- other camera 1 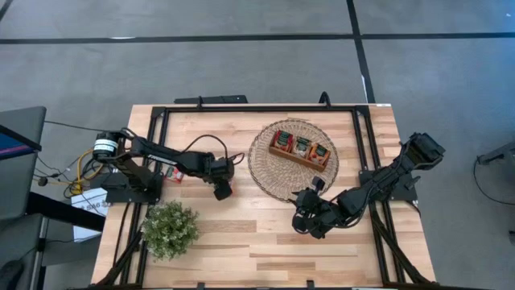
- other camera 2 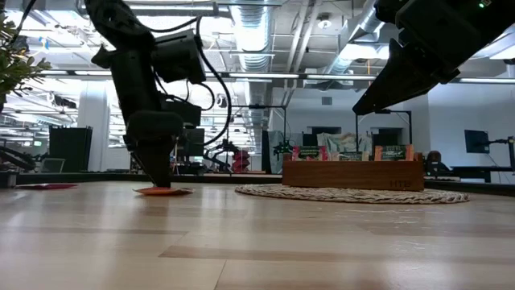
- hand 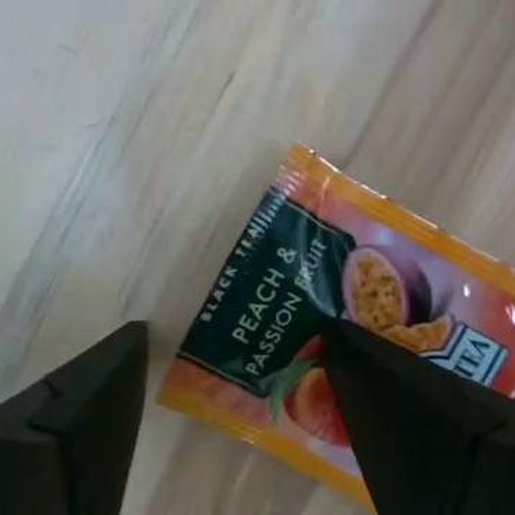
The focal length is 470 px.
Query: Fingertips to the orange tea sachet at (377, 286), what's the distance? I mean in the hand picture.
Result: Approximately 0.033 metres.
